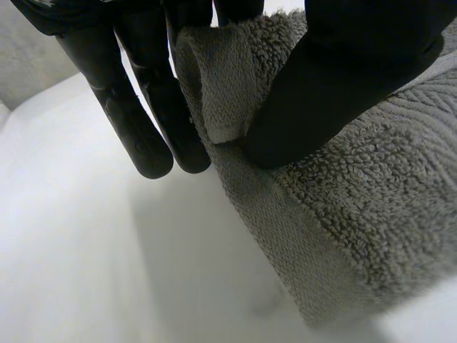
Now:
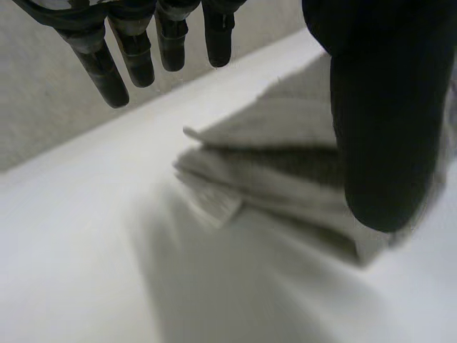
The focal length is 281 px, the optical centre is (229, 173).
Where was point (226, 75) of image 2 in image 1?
out of view
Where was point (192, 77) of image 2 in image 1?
out of view
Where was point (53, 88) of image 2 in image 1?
out of view
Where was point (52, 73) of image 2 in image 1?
out of view
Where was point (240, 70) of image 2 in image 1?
out of view
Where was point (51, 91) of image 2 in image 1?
out of view
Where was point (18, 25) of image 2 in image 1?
out of view
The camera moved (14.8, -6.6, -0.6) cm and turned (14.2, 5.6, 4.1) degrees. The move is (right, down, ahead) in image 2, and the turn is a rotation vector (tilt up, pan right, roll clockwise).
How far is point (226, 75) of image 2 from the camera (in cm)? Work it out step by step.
In image 1: out of view, so can't triangulate
Depth ≈ 66.3 cm
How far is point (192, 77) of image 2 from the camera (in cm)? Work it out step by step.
In image 1: out of view, so can't triangulate
Depth ≈ 68.5 cm
